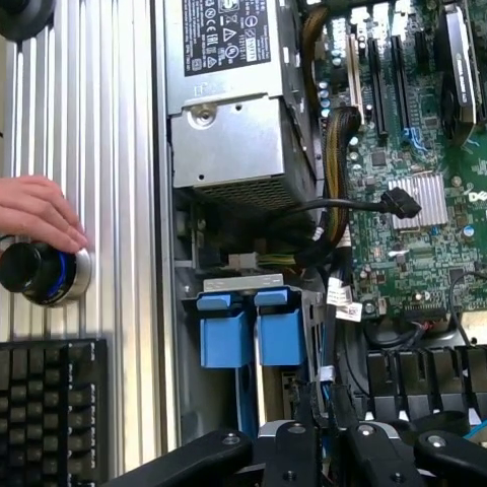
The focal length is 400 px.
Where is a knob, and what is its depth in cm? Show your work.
Pixel: (43, 273)
Opposite edges: (39, 304), (48, 246)
Apparent size = √((48 - 39)² + (304 - 246)²) = 59 px
Physical size ≈ 5.8 cm
Distance = focal length × physical size / apparent size = 400 × 5.8 / 59 = 39.3 cm
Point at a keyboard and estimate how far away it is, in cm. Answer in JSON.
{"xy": [37, 415], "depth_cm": 36.1}
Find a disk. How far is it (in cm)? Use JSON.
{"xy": [226, 342], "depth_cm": 21.3}
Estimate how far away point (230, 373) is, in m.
0.28
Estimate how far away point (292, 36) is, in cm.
28.9
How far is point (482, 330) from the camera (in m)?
0.33
